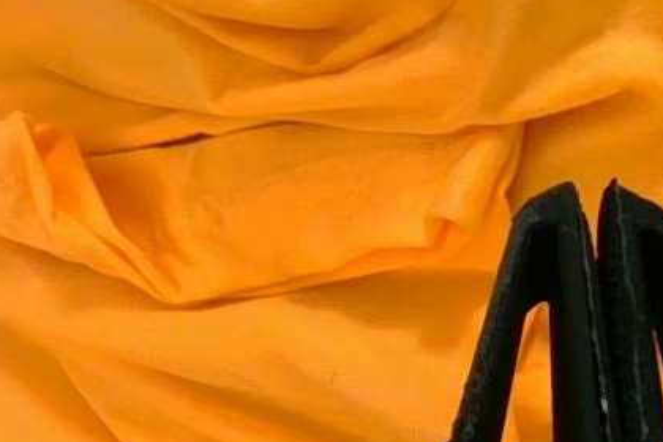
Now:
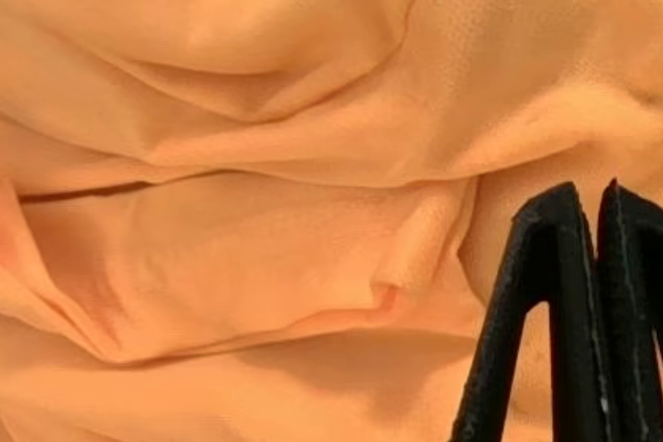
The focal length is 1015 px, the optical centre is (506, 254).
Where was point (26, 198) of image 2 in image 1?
[88, 152]
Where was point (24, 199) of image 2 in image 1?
[86, 153]
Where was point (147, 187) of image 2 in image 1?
[206, 138]
